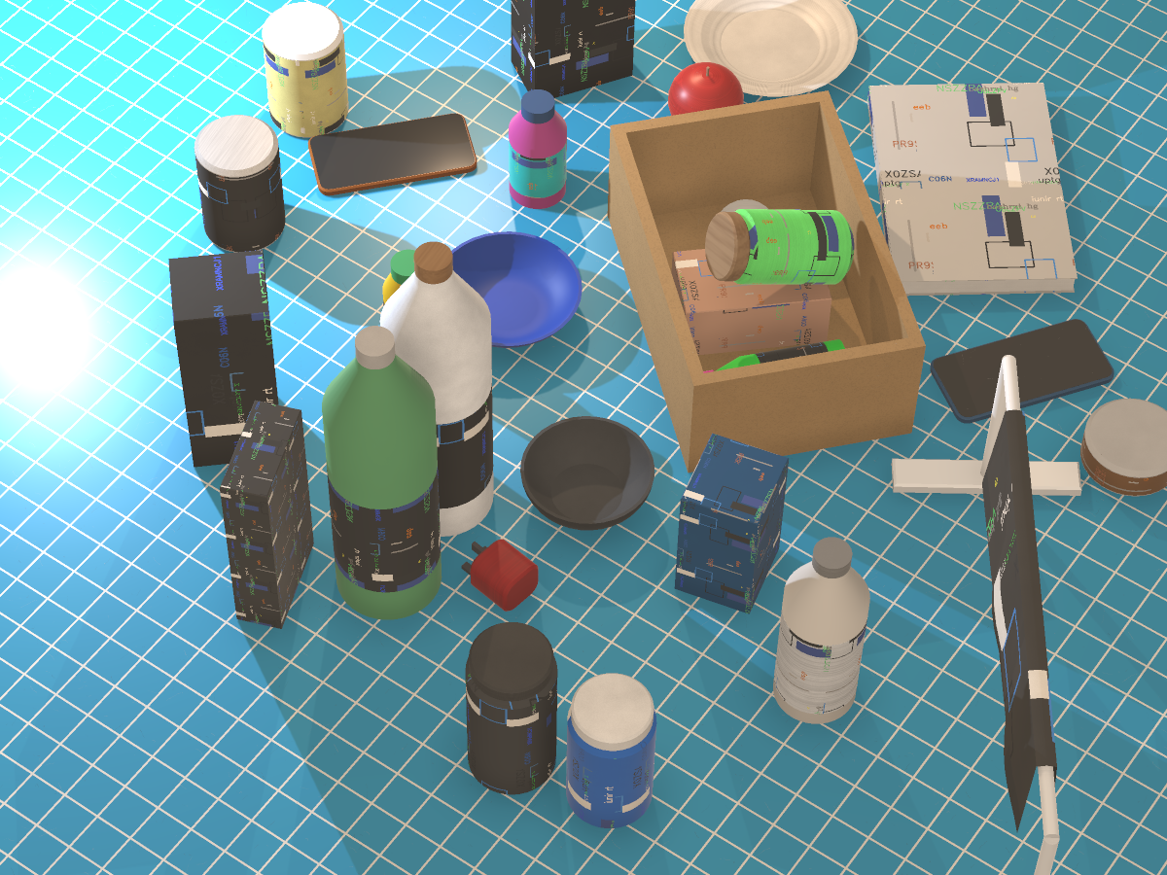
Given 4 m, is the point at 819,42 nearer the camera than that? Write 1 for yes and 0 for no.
1
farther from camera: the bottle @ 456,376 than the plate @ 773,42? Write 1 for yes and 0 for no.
0
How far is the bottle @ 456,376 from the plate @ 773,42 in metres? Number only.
0.68
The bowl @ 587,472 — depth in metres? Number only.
2.68
